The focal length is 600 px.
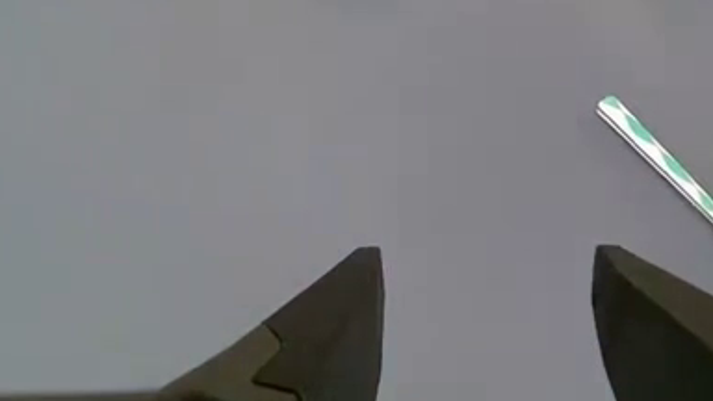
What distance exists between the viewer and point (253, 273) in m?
0.293

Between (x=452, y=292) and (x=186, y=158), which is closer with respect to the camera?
(x=452, y=292)

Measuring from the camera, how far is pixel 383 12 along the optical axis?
1.278 feet

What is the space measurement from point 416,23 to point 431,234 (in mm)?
154

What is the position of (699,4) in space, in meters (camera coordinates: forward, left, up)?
(0.387, -0.234, 0.134)

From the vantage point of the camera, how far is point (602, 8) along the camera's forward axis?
387 millimetres

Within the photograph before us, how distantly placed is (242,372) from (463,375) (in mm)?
212

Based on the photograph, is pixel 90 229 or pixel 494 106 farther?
pixel 494 106

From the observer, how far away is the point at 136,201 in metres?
0.317

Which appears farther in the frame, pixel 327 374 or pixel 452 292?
pixel 452 292

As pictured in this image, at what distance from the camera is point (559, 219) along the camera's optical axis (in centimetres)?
30.2

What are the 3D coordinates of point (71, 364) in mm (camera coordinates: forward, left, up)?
(274, 120, -70)

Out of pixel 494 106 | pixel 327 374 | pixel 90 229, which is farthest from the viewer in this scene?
pixel 494 106

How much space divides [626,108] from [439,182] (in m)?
0.126

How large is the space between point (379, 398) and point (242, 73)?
0.667ft

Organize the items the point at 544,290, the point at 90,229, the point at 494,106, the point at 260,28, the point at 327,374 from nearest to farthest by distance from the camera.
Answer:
the point at 327,374 < the point at 544,290 < the point at 90,229 < the point at 494,106 < the point at 260,28

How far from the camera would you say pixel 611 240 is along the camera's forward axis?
295 millimetres

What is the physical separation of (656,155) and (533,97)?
7.6cm

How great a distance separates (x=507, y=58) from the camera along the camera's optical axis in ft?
1.195

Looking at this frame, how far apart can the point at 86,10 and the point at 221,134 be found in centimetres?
14.0

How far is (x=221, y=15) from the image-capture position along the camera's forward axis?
390mm

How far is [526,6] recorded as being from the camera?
1.277 ft

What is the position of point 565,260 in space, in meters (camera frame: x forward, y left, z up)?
(0.290, -0.103, -0.030)
